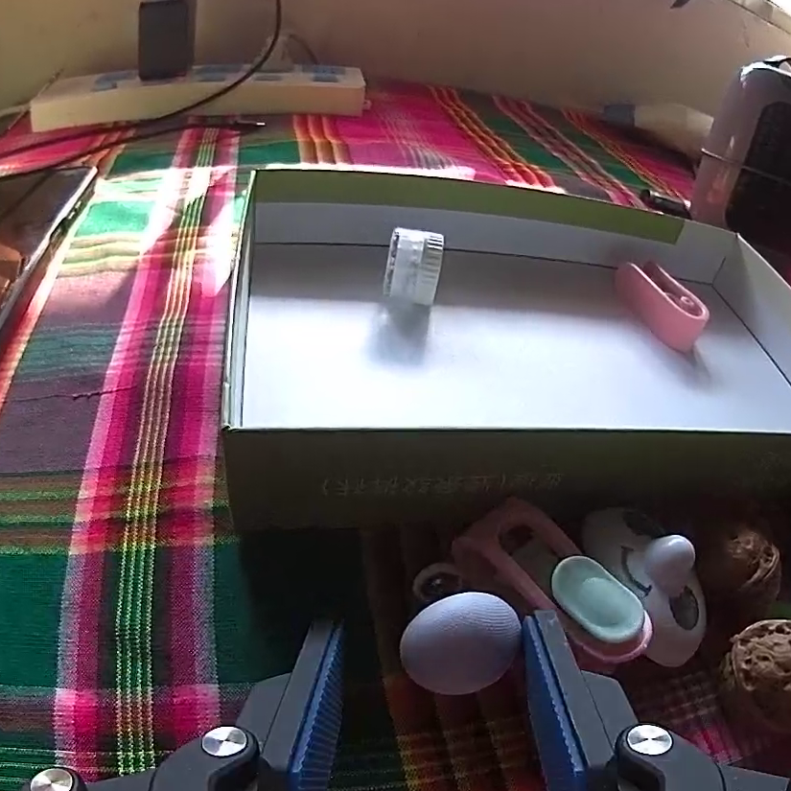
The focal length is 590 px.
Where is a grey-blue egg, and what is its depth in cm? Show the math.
Position in the image: (461, 642)
Edges: (403, 664), (520, 625)
Size in the image = √((520 - 403)² + (664 - 625)²) = 123 px
Real size ≈ 2.5 cm
Distance = focal length × real size / size in the image = 590 × 2.5 / 123 = 12.0 cm
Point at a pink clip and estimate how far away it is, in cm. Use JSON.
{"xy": [663, 301], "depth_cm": 22.7}
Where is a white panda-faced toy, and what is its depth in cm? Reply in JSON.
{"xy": [655, 593], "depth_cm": 12.8}
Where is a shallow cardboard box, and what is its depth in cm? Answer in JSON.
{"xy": [529, 487], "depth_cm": 14.5}
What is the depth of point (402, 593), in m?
0.14
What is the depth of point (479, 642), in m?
0.11
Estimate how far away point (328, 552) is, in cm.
14.3
